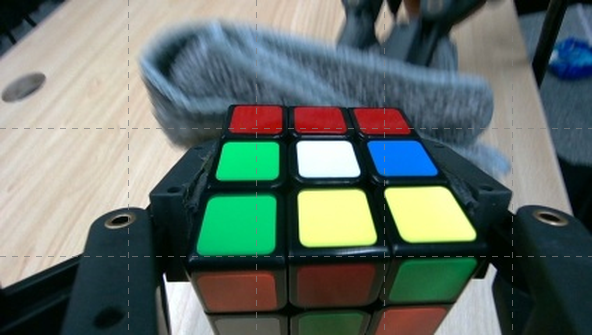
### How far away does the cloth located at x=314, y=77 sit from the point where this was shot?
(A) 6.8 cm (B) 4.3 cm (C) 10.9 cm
(C) 10.9 cm

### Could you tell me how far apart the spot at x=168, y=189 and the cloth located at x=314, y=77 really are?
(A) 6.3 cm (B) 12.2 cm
(A) 6.3 cm

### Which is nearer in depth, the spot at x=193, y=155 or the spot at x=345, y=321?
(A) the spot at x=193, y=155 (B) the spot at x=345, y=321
(B) the spot at x=345, y=321

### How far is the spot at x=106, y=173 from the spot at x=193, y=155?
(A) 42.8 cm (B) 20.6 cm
(B) 20.6 cm

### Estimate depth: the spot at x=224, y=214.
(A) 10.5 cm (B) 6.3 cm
(B) 6.3 cm

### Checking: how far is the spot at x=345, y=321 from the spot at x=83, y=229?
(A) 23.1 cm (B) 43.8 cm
(A) 23.1 cm

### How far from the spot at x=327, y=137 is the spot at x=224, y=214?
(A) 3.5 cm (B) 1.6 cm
(A) 3.5 cm

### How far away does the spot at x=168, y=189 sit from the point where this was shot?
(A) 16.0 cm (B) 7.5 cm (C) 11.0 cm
(B) 7.5 cm

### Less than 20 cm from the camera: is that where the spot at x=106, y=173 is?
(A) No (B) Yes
(A) No

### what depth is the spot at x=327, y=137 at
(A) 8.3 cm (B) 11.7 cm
(A) 8.3 cm

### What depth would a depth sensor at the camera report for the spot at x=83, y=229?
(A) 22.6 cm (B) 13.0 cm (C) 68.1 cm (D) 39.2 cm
(A) 22.6 cm

